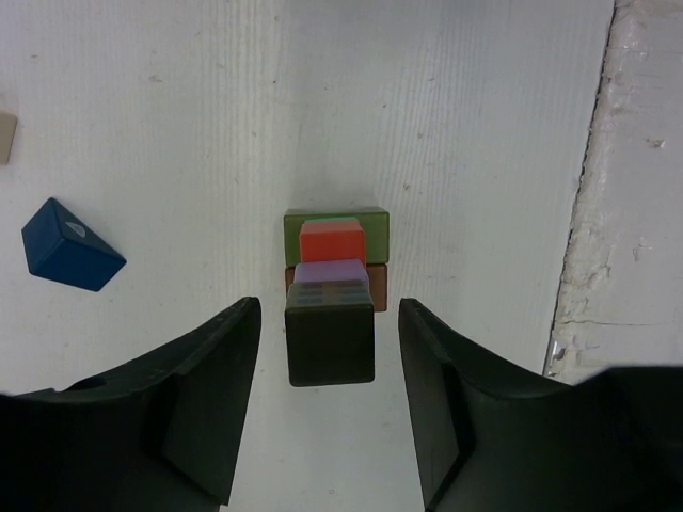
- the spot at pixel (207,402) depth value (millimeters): 104
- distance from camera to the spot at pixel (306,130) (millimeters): 249
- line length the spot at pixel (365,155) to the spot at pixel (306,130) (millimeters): 38
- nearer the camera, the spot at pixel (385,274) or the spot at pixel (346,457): spot at pixel (385,274)
